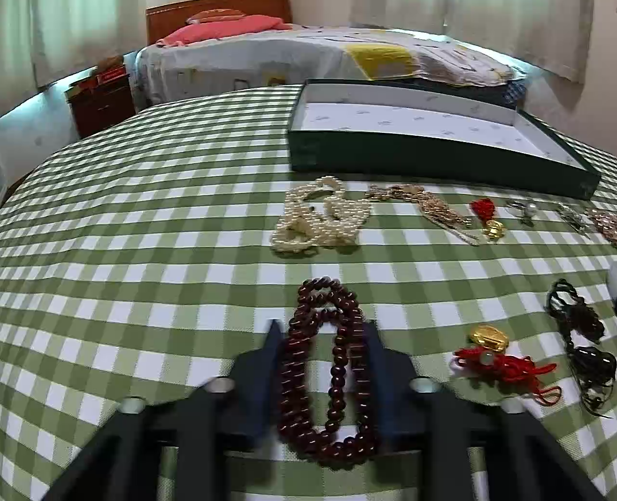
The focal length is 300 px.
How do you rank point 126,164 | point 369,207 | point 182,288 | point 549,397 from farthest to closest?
1. point 126,164
2. point 369,207
3. point 182,288
4. point 549,397

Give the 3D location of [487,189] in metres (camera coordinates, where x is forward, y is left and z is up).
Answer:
(0.219, -0.153, 0.054)

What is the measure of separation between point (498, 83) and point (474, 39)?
54.5 cm

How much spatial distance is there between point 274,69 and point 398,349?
75.5 cm

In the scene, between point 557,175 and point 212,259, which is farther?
point 557,175

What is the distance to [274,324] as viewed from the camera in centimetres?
11.3

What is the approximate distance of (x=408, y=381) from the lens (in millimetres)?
77

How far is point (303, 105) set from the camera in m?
0.32

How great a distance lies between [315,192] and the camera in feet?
0.69

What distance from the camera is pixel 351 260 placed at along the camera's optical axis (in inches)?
6.42

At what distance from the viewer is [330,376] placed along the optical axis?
0.12m

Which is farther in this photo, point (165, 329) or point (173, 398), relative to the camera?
point (165, 329)

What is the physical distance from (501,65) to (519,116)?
4.073 feet

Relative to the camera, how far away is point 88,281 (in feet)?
0.51

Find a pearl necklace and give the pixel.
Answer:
(319,220)

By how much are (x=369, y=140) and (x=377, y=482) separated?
21.0cm

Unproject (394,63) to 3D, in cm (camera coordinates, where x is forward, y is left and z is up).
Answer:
(57.5, -19.6, 44.0)

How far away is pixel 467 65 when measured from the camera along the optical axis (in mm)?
901

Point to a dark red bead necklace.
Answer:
(324, 379)
